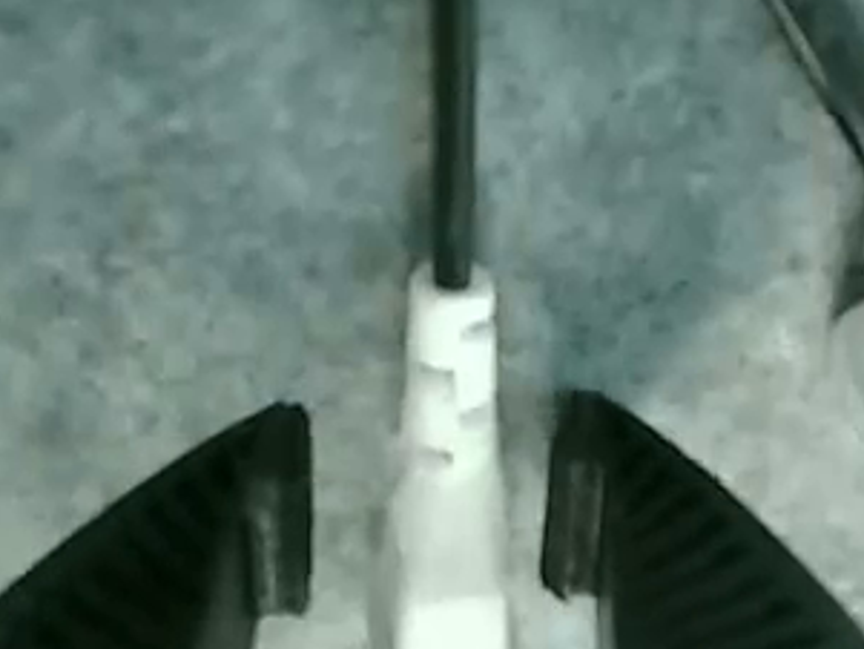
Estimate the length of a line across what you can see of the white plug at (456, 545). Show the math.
Real size ≈ 1.1 cm
Endpoints: (378, 552), (507, 541)
Size in the image = sqrt((507 - 378)^2 + (552 - 541)^2) = 129 px
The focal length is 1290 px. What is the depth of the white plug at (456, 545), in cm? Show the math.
Depth = focal length * real size / size in the image = 1290 * 1.1 / 129 = 11.0 cm
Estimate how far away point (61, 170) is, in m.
0.109
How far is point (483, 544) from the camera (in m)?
0.113
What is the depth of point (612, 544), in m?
0.102
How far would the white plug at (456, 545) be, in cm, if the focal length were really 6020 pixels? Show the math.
Depth = focal length * real size / size in the image = 6020 * 1.1 / 129 = 51.3 cm
